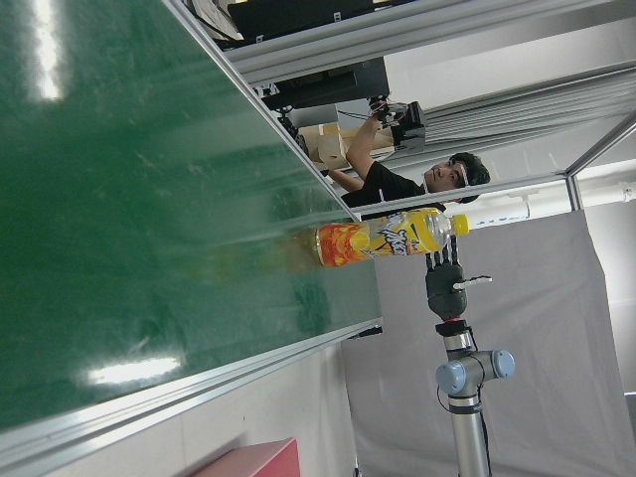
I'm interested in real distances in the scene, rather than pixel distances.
Input: need distance pixel (48, 412) to pixel (444, 382)
Output: 1129 mm
Input: How much farther away does pixel (444, 382) sit than pixel (331, 65)?
Output: 489 mm
Input: From this vantage point, how far off is pixel (306, 266)?
Output: 615 mm
Input: Which of these two is further from the camera: pixel (345, 393), pixel (487, 460)?
Output: pixel (345, 393)
Input: Say how far pixel (345, 393) is from pixel (306, 266).
Output: 1218 mm
